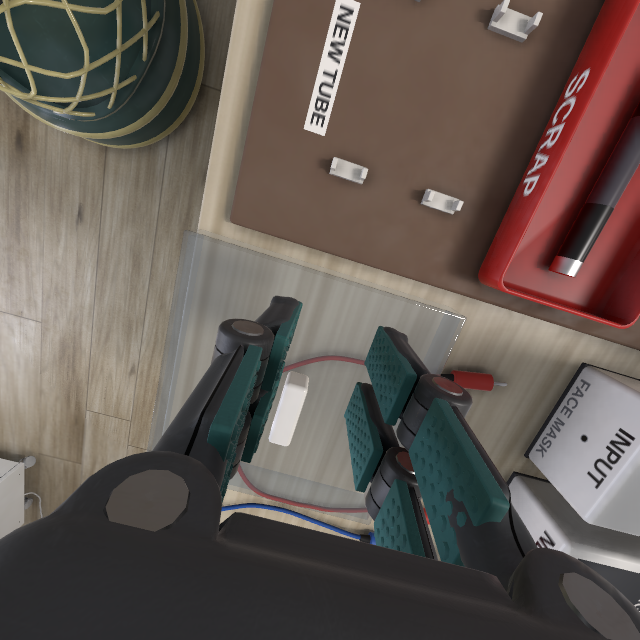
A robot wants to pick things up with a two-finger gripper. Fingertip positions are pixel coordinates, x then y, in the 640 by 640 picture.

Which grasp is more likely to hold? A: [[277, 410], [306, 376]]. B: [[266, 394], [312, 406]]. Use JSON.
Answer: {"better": "B", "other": "too_narrow"}

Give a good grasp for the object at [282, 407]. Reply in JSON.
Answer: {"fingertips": [[267, 387], [314, 400]]}

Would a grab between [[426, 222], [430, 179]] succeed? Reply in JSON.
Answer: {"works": true}

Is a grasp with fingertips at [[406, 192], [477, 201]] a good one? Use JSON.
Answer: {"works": true}

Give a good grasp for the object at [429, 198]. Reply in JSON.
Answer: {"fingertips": [[402, 196], [475, 215]]}

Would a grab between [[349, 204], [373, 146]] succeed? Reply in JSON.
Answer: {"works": true}

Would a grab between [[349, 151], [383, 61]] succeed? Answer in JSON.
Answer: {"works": false, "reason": "misses"}

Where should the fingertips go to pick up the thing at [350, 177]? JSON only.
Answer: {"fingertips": [[312, 161], [383, 180]]}

